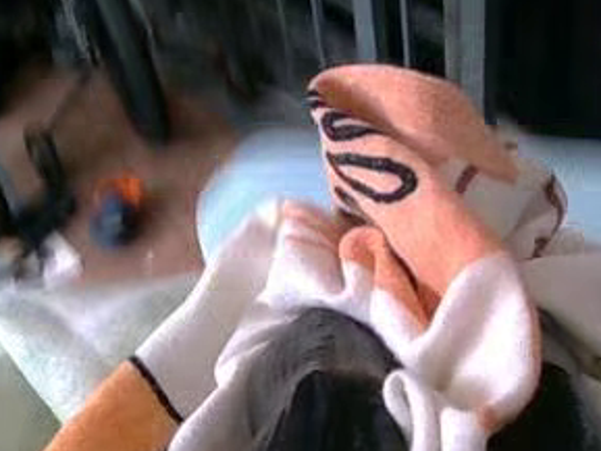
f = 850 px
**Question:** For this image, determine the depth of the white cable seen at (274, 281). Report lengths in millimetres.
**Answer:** White cable not visible.

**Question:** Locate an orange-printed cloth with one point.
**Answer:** (406, 237)

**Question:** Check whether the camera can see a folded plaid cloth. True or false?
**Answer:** False.

